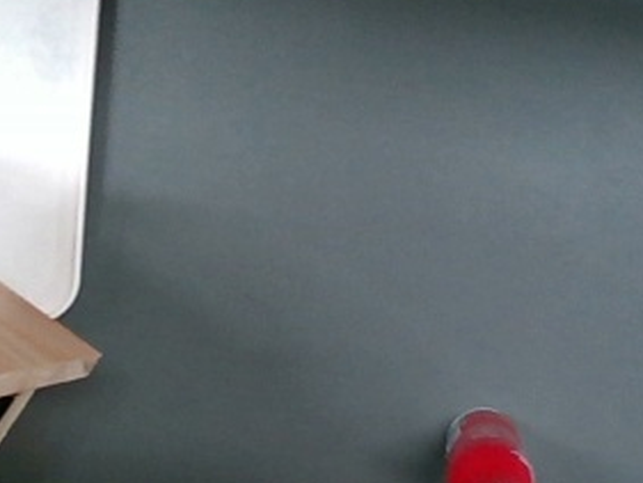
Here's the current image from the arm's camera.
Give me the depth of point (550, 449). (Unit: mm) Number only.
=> 607
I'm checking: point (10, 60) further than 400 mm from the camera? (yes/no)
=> yes
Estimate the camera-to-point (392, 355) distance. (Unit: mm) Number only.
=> 622
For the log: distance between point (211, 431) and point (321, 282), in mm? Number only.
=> 136
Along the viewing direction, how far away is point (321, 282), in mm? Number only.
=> 628
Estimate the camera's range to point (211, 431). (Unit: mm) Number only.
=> 639
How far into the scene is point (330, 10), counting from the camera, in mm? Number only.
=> 626
